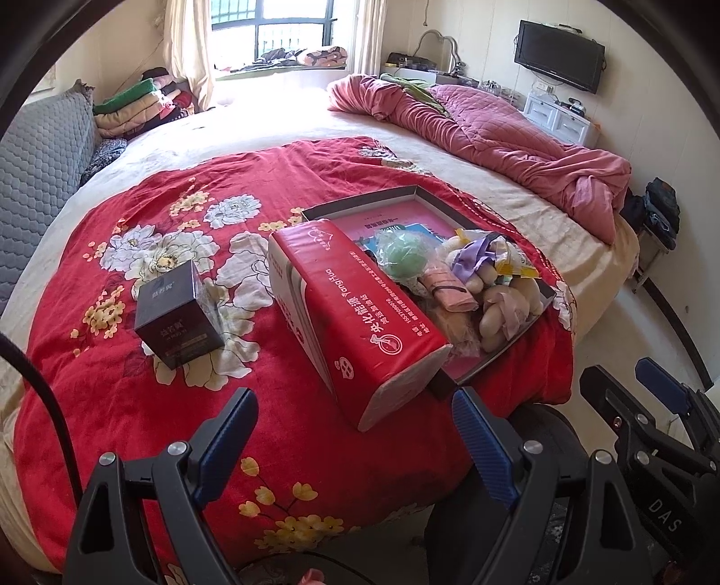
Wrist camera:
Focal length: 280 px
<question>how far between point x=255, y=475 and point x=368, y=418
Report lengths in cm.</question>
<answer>11 centimetres</answer>
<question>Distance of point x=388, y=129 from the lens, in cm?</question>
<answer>82 centimetres</answer>
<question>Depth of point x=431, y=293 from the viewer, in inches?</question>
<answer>10 inches</answer>
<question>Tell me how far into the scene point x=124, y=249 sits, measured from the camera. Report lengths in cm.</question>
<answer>36 centimetres</answer>
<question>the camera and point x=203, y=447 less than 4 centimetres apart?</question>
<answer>No</answer>
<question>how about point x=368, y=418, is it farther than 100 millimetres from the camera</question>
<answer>Yes</answer>
